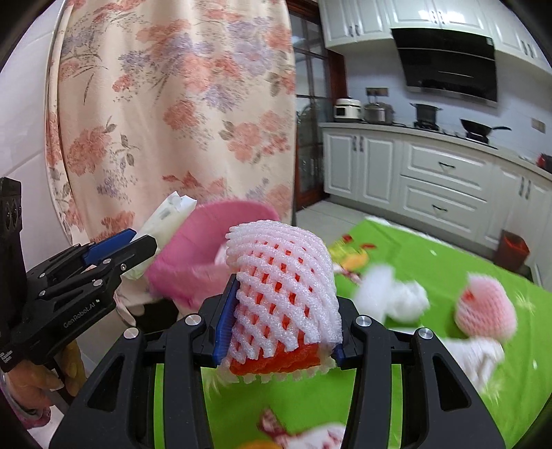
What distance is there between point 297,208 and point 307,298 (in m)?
1.950

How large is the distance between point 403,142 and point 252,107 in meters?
1.293

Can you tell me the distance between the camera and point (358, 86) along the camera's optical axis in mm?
1786

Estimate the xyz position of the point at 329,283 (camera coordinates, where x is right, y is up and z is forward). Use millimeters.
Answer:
(25, -26, 98)

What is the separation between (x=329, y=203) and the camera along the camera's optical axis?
2086 millimetres

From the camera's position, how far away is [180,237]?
0.410 m

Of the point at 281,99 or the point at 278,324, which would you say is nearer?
the point at 278,324

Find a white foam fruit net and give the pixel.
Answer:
[283, 287]

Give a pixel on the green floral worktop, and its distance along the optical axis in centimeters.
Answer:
(431, 276), 27.2 centimeters

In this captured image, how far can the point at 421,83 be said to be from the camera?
1214 mm

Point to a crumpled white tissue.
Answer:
[390,294]

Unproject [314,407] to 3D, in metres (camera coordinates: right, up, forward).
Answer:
(0.035, -0.172, 0.148)

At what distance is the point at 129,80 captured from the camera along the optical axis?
29.1 cm

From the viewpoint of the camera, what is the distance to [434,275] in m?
0.272

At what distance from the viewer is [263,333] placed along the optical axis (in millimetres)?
80

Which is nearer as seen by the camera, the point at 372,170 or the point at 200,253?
the point at 200,253

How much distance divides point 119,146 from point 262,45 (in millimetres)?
468

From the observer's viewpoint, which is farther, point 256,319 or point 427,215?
point 427,215

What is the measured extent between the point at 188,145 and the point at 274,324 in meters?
0.447

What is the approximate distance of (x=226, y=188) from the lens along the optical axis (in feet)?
1.670
